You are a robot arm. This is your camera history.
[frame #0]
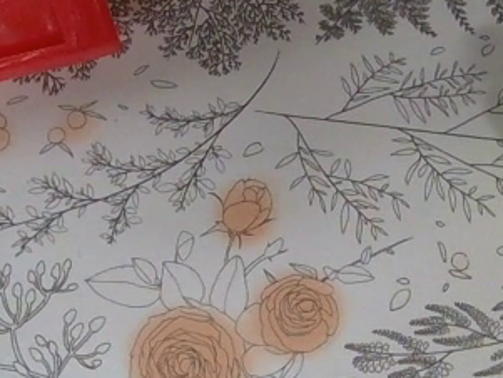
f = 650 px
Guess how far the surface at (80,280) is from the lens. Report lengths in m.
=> 0.22
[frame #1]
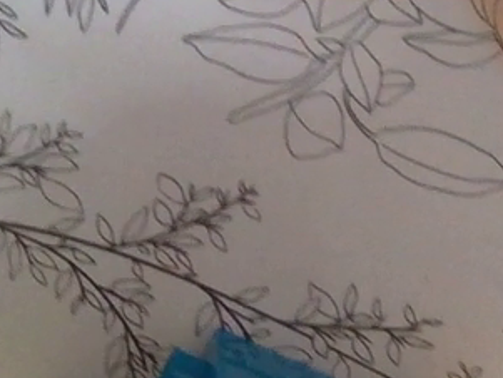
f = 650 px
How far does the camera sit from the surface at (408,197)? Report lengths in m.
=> 0.09
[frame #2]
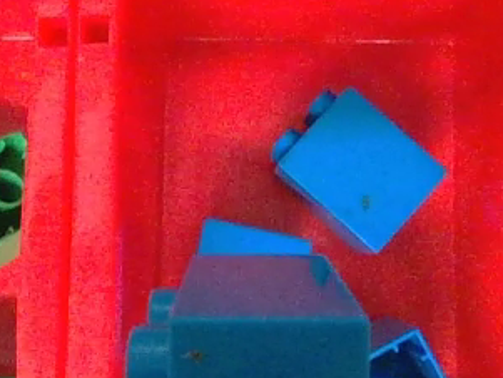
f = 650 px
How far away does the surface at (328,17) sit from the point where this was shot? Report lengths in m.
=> 0.20
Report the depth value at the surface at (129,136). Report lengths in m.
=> 0.16
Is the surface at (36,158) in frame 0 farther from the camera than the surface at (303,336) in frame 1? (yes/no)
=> Yes
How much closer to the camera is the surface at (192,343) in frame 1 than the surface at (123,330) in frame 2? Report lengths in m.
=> 0.05
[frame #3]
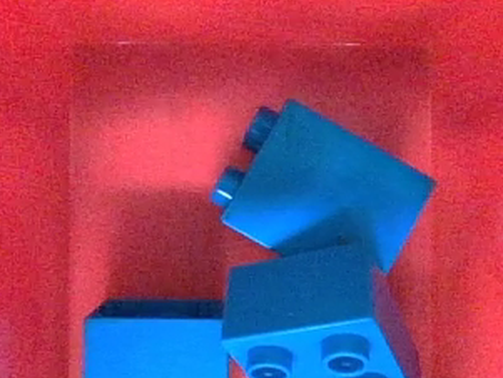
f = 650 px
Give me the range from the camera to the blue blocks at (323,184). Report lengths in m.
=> 0.15
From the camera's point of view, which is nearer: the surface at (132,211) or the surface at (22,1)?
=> surface at (22,1)
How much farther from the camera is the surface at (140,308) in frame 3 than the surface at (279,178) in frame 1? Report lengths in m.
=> 0.07
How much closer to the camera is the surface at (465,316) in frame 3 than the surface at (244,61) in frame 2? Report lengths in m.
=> 0.07
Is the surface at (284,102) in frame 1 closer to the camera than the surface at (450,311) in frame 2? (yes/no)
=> Yes
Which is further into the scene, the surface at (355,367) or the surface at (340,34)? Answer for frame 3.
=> surface at (340,34)
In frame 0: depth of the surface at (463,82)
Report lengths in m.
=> 0.22
